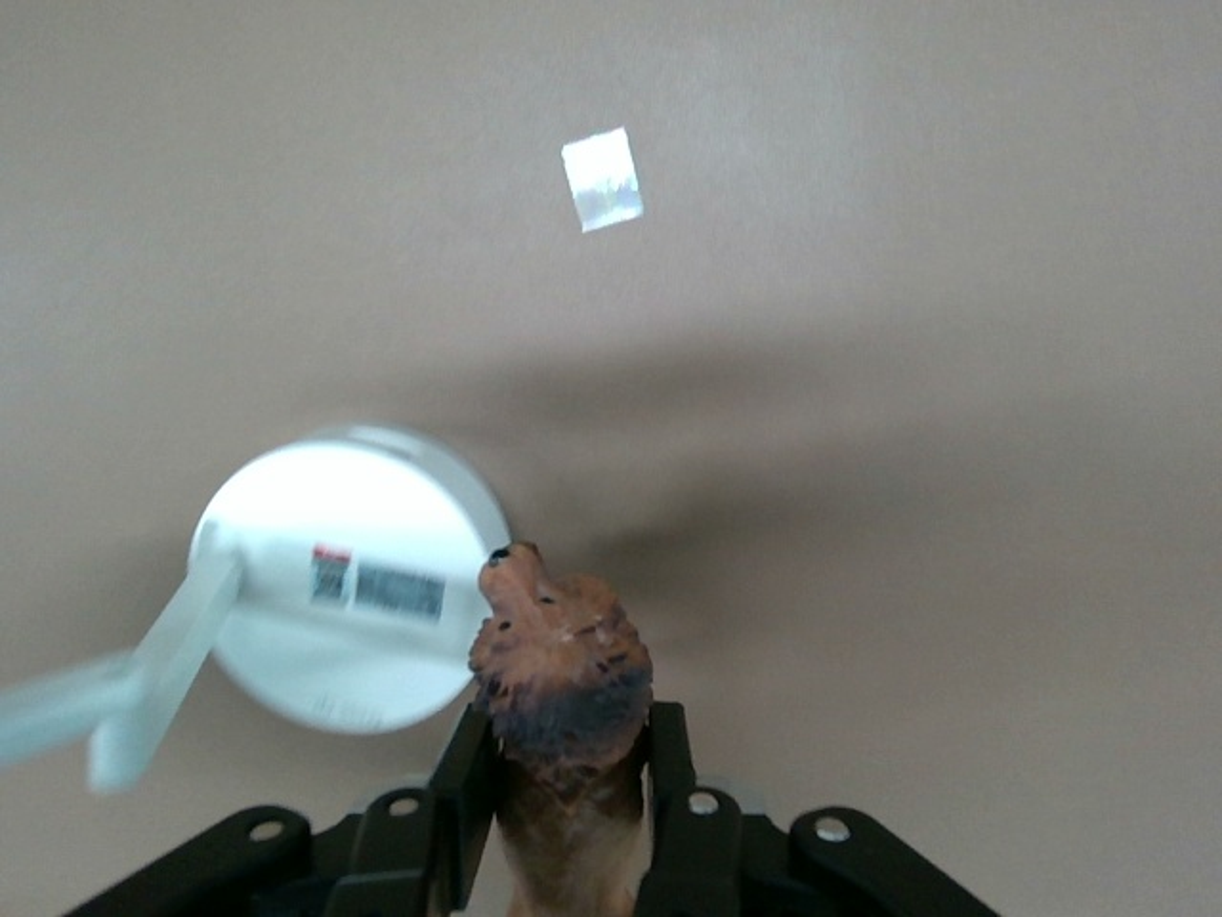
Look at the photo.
Query: Work out the camera-relative left/right, up/down and forward/back move that takes the lion statue located at (560, 669) to the spot where the phone located at (602, 180) is.
Options: right 6 millimetres; up 144 millimetres; forward 122 millimetres | right 6 millimetres; down 144 millimetres; forward 122 millimetres
Result: right 6 millimetres; up 144 millimetres; forward 122 millimetres
Query: Is the phone wider than what fits between fingers that open to 38 millimetres?
Options: Yes | No
Result: No
